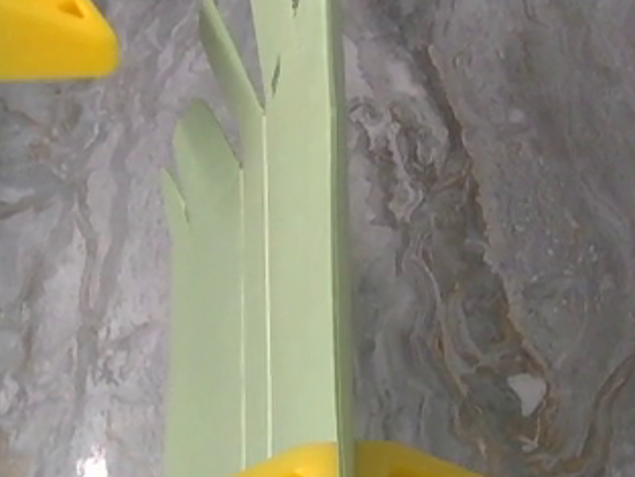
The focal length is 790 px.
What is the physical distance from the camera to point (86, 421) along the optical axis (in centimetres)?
45.3

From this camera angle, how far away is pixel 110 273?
50.1 cm

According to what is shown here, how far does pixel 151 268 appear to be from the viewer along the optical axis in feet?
1.625

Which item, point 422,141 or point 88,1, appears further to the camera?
point 422,141

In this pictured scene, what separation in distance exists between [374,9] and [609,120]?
192 millimetres

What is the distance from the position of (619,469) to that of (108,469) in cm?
26.2

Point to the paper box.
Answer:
(293, 100)

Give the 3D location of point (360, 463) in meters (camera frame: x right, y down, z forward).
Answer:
(0.005, 0.024, 0.085)

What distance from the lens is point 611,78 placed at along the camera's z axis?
49.8 centimetres

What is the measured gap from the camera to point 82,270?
505 mm

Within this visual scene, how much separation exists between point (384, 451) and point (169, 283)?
41.0cm

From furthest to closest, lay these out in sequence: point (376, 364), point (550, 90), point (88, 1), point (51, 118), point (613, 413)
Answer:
point (51, 118)
point (550, 90)
point (376, 364)
point (613, 413)
point (88, 1)

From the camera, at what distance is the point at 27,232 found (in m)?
0.531

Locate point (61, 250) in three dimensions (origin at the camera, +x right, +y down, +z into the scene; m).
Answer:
(-0.165, 0.007, 0.517)

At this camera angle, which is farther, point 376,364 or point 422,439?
point 376,364

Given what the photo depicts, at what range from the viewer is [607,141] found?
1.556 feet

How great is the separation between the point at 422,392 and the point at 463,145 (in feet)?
0.531

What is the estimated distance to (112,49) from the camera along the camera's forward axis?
20.7 cm
